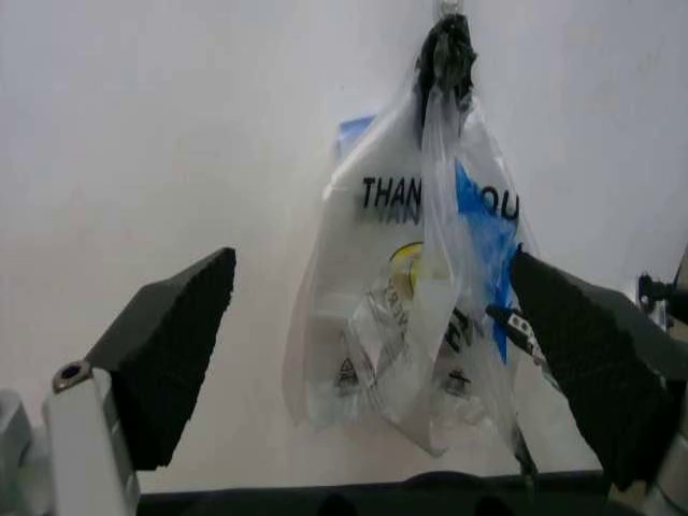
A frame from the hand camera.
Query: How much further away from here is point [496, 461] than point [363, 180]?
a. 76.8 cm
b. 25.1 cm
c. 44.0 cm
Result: b.
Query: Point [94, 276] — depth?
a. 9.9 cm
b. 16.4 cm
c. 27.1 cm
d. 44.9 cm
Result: d.
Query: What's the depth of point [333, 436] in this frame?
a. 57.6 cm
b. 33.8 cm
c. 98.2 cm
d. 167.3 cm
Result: a.
